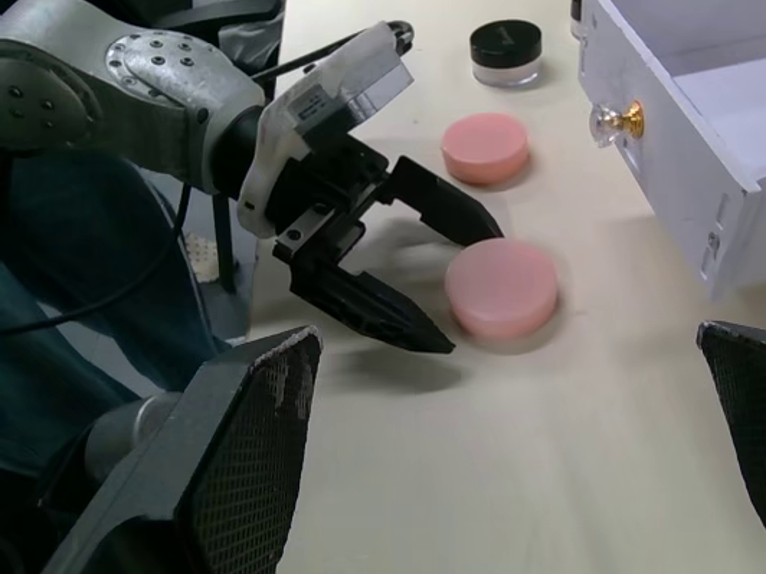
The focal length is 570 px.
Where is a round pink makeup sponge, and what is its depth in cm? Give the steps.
Pixel: (500, 281)
Endpoints: (445, 289), (557, 289)
Size in the image = 557 - 445 = 112 px
Actual size ≈ 5.4 cm
Depth = focal length · actual size / size in the image = 570 · 5.4 / 112 = 27.5 cm
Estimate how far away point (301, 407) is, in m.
0.089
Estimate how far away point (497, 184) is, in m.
0.339
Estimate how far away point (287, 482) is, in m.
0.082
